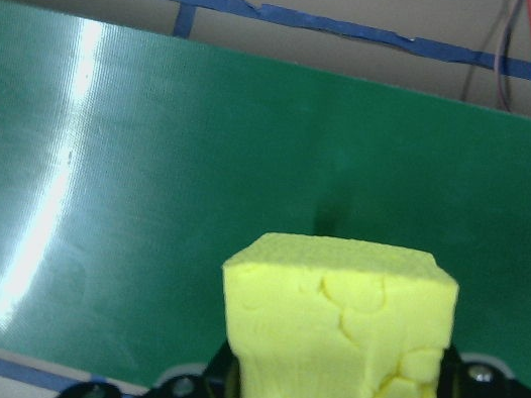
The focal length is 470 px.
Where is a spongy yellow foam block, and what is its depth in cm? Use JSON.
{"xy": [338, 321], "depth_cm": 12.2}
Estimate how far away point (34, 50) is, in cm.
20.2
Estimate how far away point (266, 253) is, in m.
0.133
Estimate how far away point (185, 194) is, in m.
0.200
